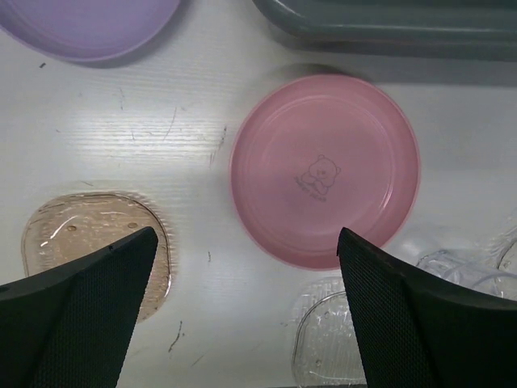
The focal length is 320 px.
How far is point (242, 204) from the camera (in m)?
0.34
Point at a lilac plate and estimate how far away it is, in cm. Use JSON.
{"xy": [70, 30], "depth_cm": 29.7}
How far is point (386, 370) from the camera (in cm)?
9.2
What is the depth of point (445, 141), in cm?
35.2
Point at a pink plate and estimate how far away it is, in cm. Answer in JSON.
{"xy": [325, 161], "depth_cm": 34.0}
